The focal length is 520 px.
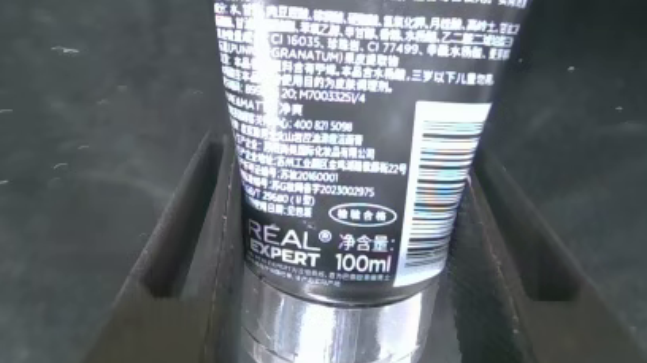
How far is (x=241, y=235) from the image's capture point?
0.332ft

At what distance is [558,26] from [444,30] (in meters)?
0.043

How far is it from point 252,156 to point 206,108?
3.3 centimetres

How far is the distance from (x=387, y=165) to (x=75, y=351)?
14.3cm

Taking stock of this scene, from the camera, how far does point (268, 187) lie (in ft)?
0.317

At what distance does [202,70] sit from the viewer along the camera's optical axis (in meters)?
0.117

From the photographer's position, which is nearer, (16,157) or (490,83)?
(490,83)

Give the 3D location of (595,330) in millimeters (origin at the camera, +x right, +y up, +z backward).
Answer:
(39, -21, -76)

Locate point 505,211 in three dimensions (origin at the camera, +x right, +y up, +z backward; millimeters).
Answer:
(34, -6, -99)

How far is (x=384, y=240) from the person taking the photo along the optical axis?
0.322 ft

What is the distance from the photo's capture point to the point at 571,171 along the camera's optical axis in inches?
5.41

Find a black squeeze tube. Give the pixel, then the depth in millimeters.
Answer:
[351, 76], 88 millimeters

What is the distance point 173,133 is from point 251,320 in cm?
5.0

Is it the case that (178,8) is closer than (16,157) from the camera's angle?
Yes

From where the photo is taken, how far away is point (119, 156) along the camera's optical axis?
0.130 m

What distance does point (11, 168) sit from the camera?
132 mm

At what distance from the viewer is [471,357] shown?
9.7 centimetres

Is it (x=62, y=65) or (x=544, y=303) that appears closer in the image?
(x=544, y=303)
